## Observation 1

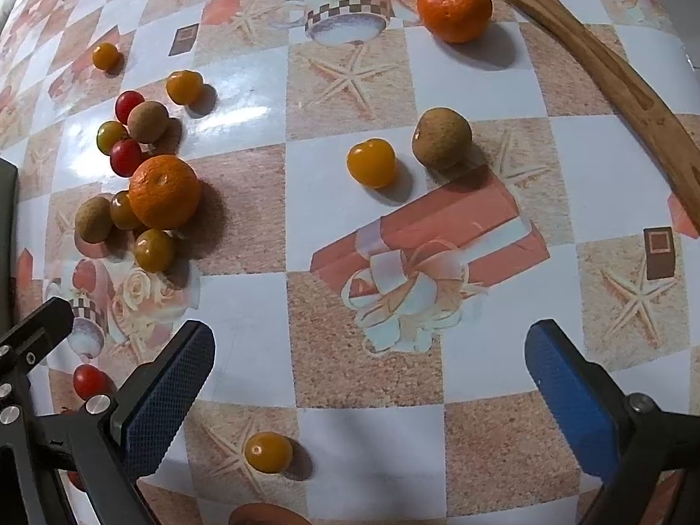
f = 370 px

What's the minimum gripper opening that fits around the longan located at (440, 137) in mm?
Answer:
25 millimeters.
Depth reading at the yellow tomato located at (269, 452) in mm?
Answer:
133 millimeters.
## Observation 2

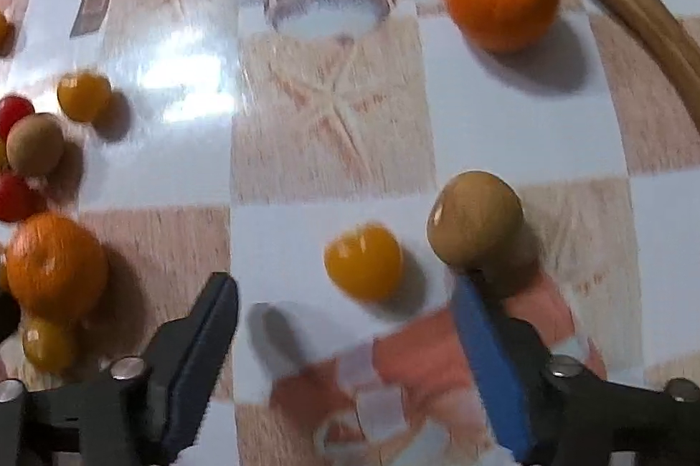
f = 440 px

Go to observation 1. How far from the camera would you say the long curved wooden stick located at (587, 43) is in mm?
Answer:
158 millimeters.
